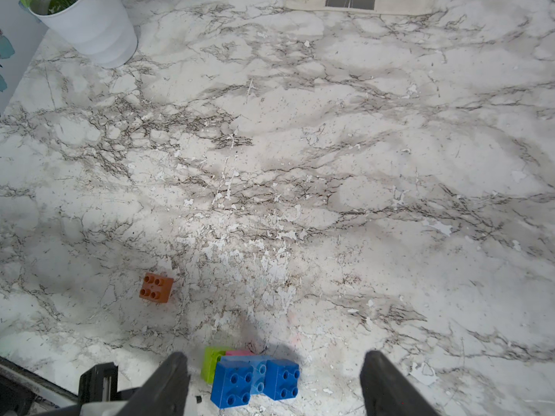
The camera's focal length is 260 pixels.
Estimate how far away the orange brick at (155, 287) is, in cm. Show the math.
Actual size ≈ 3.8 cm
Edges: (142, 284), (170, 292)
Apparent size = sqrt((170 - 142)^2 + (292 - 284)^2) = 29 px
Distance from the camera = focal length * actual size / apparent size = 260 * 3.8 / 29 = 34.1 cm
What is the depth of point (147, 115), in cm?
45.1
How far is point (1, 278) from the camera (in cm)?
42.1
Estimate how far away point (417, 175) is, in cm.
33.5
